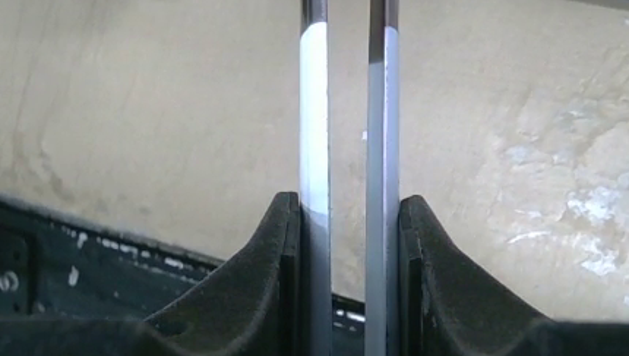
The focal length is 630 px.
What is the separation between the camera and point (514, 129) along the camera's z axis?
1.026 feet

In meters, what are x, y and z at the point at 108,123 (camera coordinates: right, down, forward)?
(-0.132, -0.036, 0.418)

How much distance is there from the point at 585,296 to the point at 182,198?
9.60 inches

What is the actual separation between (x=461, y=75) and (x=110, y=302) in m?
0.284

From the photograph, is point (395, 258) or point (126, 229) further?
point (126, 229)

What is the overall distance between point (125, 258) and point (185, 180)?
7.4 centimetres

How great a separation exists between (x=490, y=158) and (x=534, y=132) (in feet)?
0.086

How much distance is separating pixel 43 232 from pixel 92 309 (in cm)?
6.4

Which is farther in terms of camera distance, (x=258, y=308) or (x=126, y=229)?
(x=126, y=229)

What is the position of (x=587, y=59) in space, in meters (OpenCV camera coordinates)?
(0.131, -0.057, 0.291)

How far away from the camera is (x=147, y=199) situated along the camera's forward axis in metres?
0.419

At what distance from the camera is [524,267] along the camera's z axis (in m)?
0.327

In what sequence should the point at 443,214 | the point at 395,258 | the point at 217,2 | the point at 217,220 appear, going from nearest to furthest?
the point at 395,258
the point at 443,214
the point at 217,2
the point at 217,220

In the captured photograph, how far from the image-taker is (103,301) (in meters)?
0.449

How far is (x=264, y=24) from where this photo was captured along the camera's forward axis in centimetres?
35.7

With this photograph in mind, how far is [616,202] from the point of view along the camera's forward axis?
0.301m

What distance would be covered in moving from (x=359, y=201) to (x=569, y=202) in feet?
0.370

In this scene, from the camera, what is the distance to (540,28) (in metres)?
0.297

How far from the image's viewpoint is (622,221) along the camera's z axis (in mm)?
302

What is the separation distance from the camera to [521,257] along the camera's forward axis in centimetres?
32.6

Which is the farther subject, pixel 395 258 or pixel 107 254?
pixel 107 254

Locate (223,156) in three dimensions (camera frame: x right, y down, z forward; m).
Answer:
(-0.054, -0.014, 0.387)

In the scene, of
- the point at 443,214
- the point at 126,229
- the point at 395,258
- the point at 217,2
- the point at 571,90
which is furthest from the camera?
the point at 126,229
